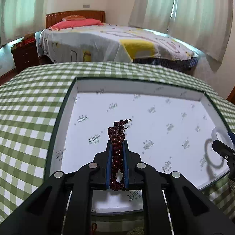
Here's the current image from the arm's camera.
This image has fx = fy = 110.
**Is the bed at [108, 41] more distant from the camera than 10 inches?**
yes

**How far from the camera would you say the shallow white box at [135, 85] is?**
around 9 inches

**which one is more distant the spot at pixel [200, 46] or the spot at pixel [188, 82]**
the spot at pixel [200, 46]

